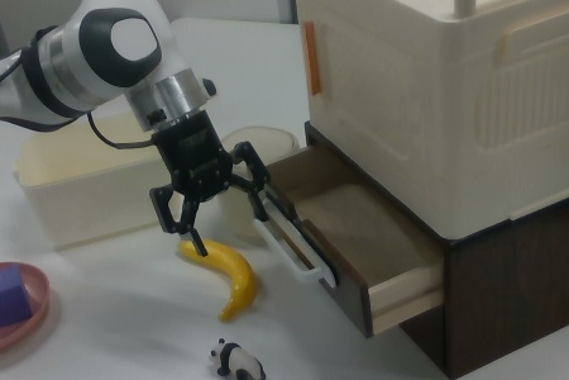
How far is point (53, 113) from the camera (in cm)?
86.3
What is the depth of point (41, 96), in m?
0.84
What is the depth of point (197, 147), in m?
0.92
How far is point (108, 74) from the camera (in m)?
0.81
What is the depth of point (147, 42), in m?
0.85
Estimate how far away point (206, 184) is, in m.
0.95
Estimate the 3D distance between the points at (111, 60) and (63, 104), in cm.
8.4
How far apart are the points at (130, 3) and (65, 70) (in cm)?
12.1
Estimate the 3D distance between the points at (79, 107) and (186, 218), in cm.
18.8
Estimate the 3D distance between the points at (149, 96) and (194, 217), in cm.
15.6
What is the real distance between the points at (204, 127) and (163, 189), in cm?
9.0
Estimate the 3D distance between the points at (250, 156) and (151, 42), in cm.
19.9
